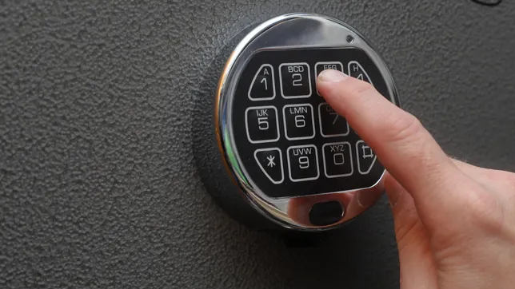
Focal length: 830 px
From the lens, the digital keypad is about 34 cm away.
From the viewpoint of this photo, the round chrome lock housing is 34 cm away.
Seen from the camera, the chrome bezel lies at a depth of 33 cm.
